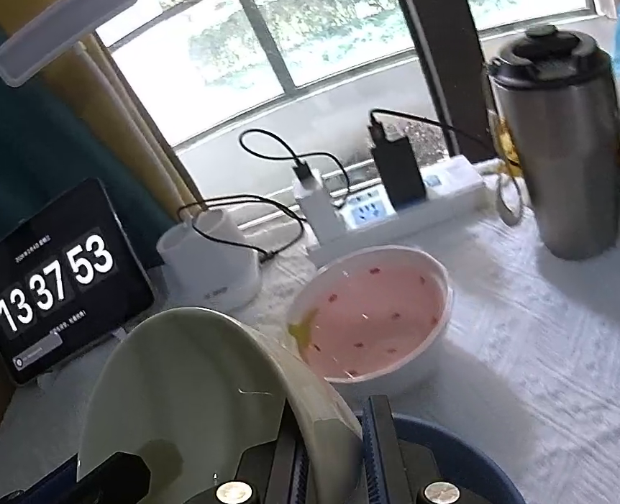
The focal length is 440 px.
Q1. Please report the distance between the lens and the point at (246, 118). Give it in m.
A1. 1.981

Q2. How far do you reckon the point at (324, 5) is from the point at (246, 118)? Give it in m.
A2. 0.634

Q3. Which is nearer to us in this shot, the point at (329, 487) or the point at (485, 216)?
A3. point at (329, 487)

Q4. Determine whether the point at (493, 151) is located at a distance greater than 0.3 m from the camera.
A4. yes

